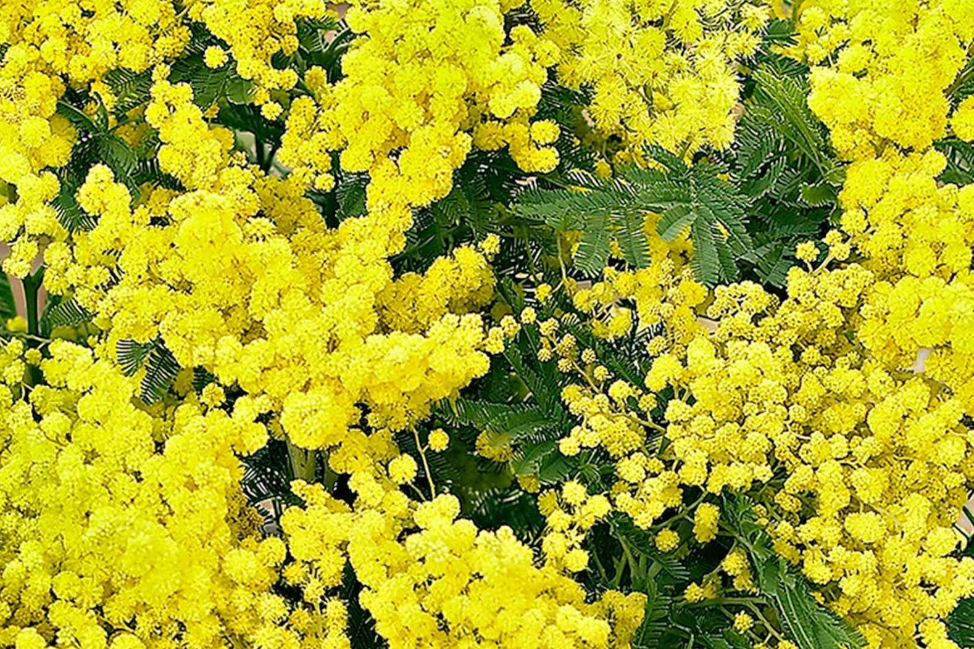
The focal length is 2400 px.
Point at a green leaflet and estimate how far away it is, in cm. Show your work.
Pixel: (639, 200)
Endpoints: (514, 205), (742, 219)
Span in pixels = sqrt((742 - 514)**2 + (219 - 205)**2) = 228 px
Real span ~ 8.5 cm
Depth = focal length * real span / span in pixels = 2400 * 8.5 / 228 = 89.5 cm
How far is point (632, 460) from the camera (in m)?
0.843
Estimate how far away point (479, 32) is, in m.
0.848
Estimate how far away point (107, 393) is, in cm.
85.7
